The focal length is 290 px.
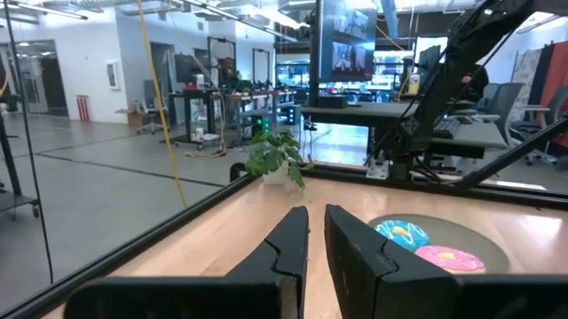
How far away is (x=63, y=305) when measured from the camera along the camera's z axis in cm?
32.8

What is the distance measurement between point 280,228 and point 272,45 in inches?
207.23

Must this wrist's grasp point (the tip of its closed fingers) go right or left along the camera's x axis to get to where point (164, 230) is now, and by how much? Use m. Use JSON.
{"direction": "left", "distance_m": 0.218}

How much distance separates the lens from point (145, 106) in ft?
16.62

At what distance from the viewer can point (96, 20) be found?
15.648 feet

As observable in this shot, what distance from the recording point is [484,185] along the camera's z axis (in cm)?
69.9

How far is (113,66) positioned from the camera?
195.15 inches

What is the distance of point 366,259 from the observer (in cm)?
6.5

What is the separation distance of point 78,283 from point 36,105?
6350 millimetres

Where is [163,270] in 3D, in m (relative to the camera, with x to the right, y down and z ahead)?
(-0.171, 0.151, 0.398)

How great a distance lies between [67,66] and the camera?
196.46 inches

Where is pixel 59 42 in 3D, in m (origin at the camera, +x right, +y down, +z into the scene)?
(-3.887, -2.052, 4.876)

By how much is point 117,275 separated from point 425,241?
44.7 centimetres

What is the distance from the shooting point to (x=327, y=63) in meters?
1.25

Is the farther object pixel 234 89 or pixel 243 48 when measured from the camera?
pixel 243 48

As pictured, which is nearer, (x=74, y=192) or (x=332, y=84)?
(x=332, y=84)

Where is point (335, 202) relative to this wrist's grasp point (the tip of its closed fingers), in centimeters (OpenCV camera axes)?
(9.7, 7.0, 52.4)

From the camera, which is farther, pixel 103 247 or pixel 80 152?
pixel 80 152

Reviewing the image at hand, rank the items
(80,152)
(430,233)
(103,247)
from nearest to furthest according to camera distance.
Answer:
1. (430,233)
2. (103,247)
3. (80,152)

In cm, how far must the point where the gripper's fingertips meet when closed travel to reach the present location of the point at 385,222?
41.2

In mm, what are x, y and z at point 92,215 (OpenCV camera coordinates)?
(-1491, 413, 2191)

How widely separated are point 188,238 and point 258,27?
4812mm

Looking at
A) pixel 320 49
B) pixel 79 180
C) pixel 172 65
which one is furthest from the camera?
pixel 172 65

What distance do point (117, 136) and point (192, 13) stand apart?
7.716 feet

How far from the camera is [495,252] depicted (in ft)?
1.45

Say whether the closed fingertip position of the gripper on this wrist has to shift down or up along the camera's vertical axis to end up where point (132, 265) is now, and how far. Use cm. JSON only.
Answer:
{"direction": "down", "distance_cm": 12.9}

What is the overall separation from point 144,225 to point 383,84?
3.44 m
